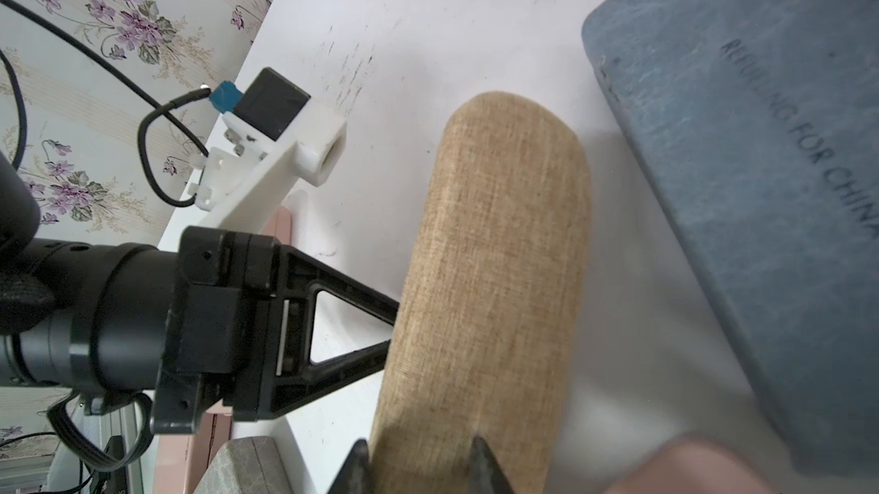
Prompt: Report the depth value at the grey case at (743, 58).
Response: Around 10.3 centimeters.

Prompt: To get the tool pointing straight at the grey case at (743, 58), which way do I go and by how much?
Response: Correction is 9.9 centimeters right and 9.4 centimeters up.

